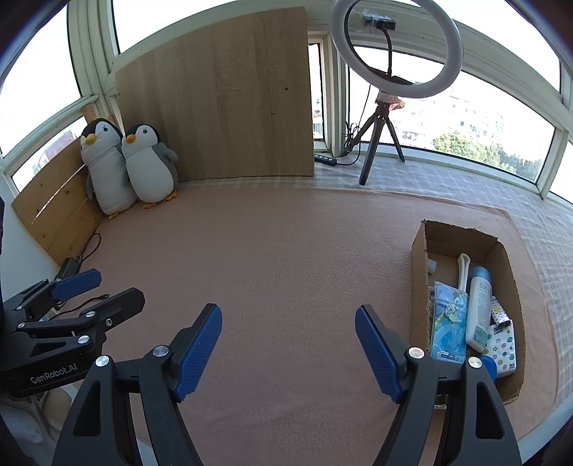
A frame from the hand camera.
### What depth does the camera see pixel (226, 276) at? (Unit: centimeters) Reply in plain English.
Roughly 34.0 centimeters from the viewpoint.

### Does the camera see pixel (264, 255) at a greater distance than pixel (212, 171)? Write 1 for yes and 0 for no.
0

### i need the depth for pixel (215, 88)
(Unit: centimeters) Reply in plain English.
About 38.4 centimeters.

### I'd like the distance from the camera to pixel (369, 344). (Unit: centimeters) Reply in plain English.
Estimated at 8.9 centimeters.

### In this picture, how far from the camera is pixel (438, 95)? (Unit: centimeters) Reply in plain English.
Somewhere near 39.2 centimeters.

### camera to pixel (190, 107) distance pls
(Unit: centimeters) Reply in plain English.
Pixel (190, 107) sits about 42.0 centimeters away.

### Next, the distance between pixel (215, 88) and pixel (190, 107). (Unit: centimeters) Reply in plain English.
About 8.4 centimeters apart.

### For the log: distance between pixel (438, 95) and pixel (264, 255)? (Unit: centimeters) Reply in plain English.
Roughly 63.2 centimeters in a straight line.

